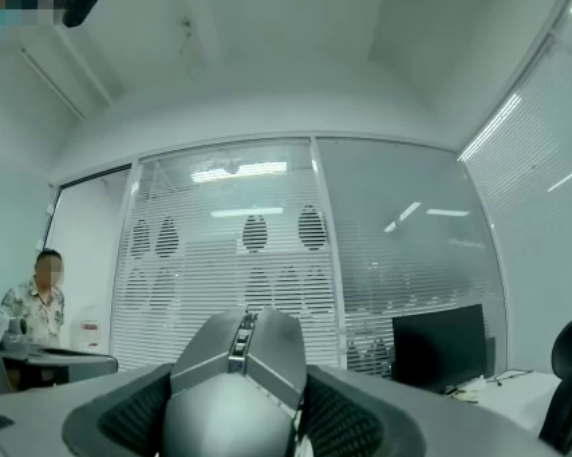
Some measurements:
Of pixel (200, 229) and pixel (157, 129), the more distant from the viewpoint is pixel (157, 129).
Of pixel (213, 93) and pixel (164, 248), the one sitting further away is pixel (213, 93).
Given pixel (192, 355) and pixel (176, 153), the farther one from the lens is pixel (176, 153).
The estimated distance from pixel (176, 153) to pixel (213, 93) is 68.6 cm.
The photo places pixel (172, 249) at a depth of 98.4 cm.
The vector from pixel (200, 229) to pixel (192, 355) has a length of 106.2 cm.
